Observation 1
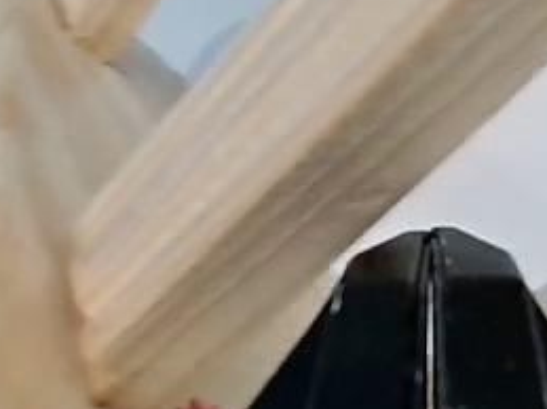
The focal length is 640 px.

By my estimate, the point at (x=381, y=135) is 0.087 meters from the camera.
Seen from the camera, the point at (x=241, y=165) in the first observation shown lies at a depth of 0.098 meters.
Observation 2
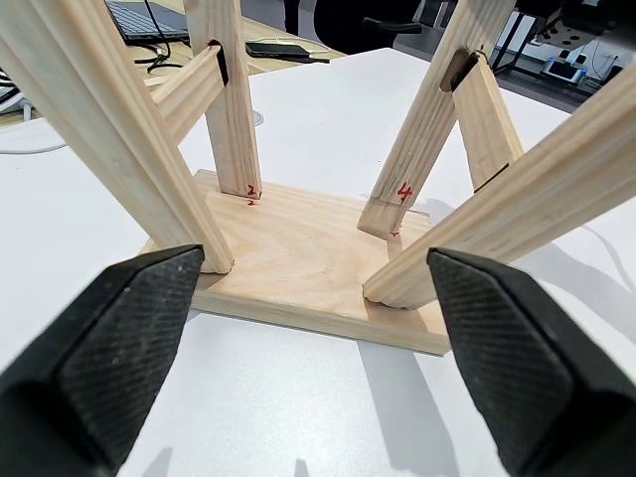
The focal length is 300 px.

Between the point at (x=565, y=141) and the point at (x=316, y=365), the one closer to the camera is the point at (x=565, y=141).
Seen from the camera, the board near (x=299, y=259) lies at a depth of 0.215 meters.
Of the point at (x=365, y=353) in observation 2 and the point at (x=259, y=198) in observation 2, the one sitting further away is the point at (x=259, y=198) in observation 2.
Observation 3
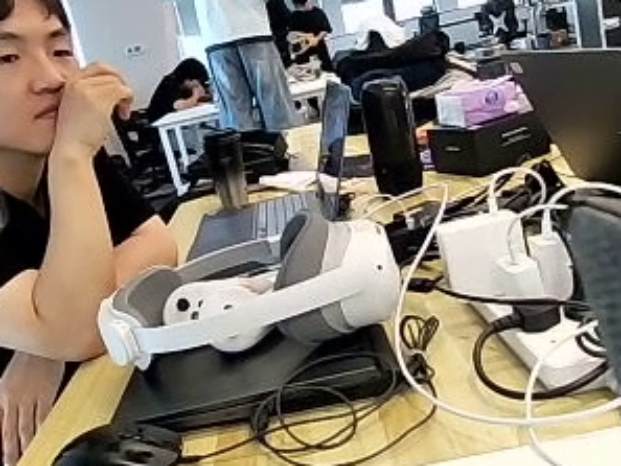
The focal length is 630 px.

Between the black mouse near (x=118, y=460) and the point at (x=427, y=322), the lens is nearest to the black mouse near (x=118, y=460).
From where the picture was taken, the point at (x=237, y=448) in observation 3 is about 0.518 meters away.
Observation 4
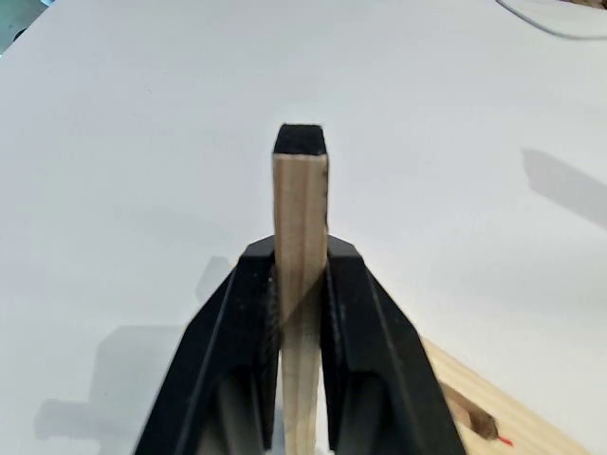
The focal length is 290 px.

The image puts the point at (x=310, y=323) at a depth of 0.078 meters.
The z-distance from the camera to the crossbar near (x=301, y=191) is 0.064 meters.
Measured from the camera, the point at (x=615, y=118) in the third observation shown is 0.759 meters away.
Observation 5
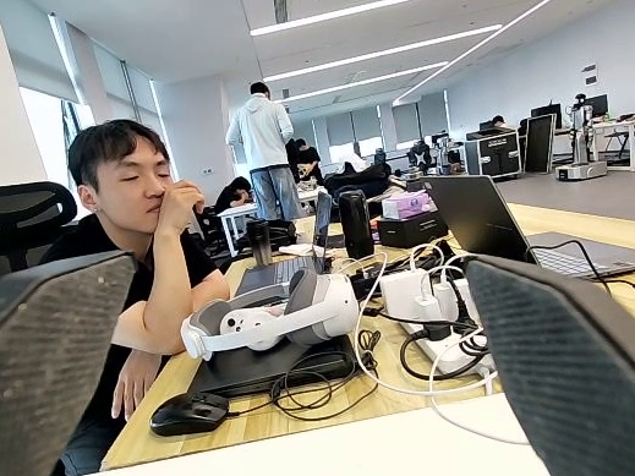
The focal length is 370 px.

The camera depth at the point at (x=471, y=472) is 0.334 meters.
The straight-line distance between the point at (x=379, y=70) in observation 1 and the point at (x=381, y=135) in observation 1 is 0.009 meters.
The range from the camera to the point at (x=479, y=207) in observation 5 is 0.789 meters.
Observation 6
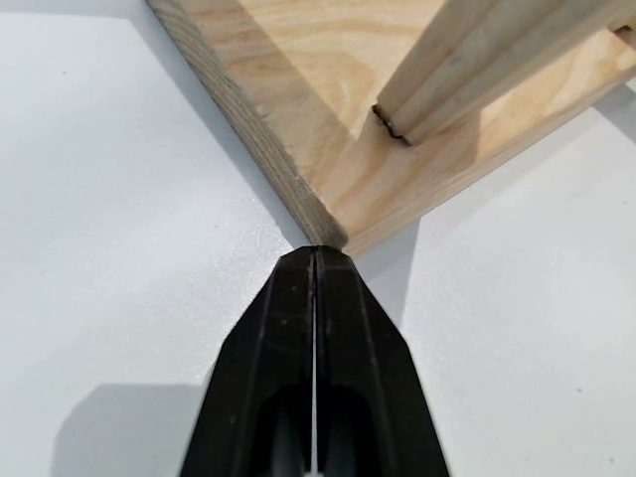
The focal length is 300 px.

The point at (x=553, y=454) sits 0.091 meters from the camera.
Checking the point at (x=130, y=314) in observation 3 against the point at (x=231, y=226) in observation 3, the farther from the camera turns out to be the point at (x=231, y=226) in observation 3.
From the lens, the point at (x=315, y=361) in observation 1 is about 0.068 meters away.
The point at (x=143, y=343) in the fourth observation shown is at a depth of 0.146 meters.
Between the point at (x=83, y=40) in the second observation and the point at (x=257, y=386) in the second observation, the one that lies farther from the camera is the point at (x=257, y=386) in the second observation.
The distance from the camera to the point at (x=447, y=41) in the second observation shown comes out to 0.174 meters.
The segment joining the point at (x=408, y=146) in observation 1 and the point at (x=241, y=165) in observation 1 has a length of 0.025 meters.
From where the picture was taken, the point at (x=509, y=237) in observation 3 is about 0.590 meters away.
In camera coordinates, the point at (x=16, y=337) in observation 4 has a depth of 0.143 meters.
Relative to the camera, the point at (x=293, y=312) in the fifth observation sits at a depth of 0.553 meters.
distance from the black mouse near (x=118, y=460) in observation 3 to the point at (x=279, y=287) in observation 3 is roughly 0.190 meters
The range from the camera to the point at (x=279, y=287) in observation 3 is 0.568 meters.
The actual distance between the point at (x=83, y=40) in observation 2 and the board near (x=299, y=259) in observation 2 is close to 0.161 meters.
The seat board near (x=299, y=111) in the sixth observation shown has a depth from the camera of 0.095 meters.
